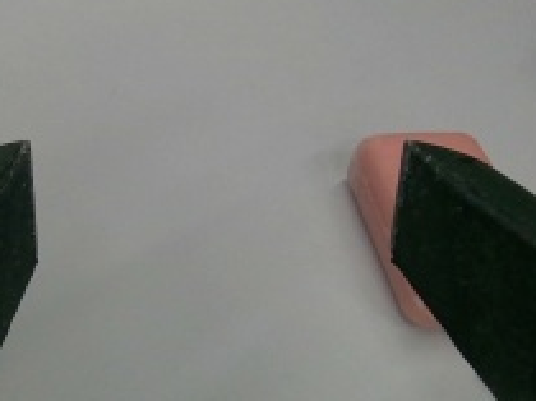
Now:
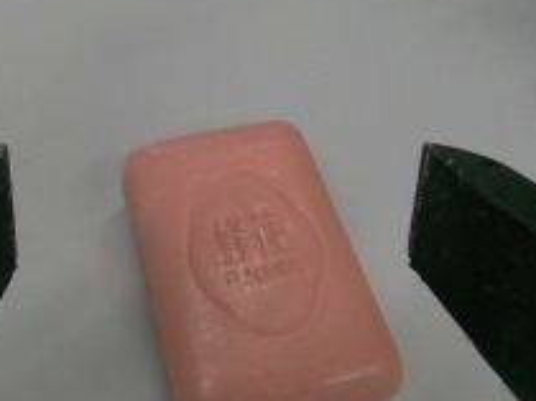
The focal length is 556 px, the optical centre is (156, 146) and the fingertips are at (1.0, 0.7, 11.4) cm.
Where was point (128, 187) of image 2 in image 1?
[360, 162]
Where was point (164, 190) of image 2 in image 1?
[391, 163]
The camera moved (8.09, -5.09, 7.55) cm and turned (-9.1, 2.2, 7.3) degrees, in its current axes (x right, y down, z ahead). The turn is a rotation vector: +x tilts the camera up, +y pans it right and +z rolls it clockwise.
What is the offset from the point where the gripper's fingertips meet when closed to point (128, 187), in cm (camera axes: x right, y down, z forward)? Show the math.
Same point in image 1: (360, 162)
Lens distortion: small
With the camera's turn undone = (360, 162) rotated by (9.1, -2.2, -7.3) degrees = (333, 49)
Shift in x = 333 - 128 = 205 px
Pixels from centre = 333 - 156 = 177 px
Depth = (focal length * move right - pixels from centre * move ahead) / shift = (556 * 8.09 - 177 * 7.55) / 205 = (4498.04 - 1336.35) / 205 = 3161.69 / 205 = 15.4 cm
Right of the camera = (x - centre x) * depth / focal length = (128 - 156) * 15.4 / 556 = -0.8 cm
Down from the camera = (y - centre y) * depth / focal length = (187 - 146) * 15.4 / 556 = 1.1 cm
From the fingertips = (right, down, depth) - fingertips = (-0.8, 1.1, 15.4) - (1.0, 0.7, 11.4) = (-1.8, 0.4, 4.0) cm
Between the fingers? no
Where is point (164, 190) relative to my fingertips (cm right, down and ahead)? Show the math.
Same point in image 1: (391, 163)
Lens distortion: small
With the camera's turn undone = (391, 163) rotated by (9.1, -2.2, -7.3) degrees = (364, 46)
Shift in x = 364 - 164 = 200 px
Pixels from centre = 364 - 156 = 208 px
Depth = (focal length * move right - pixels from centre * move ahead) / shift = (556 * 8.09 - 208 * 7.55) / 200 = (4498.04 - 1570.4) / 200 = 2927.64 / 200 = 14.6 cm
Right of the camera = (x - centre x) * depth / focal length = (164 - 156) * 14.6 / 556 = 0.2 cm
Down from the camera = (y - centre y) * depth / focal length = (190 - 146) * 14.6 / 556 = 1.2 cm
From the fingertips = (right, down, depth) - fingertips = (0.2, 1.2, 14.6) - (1.0, 0.7, 11.4) = (-0.8, 0.5, 3.2) cm
Between the fingers? no
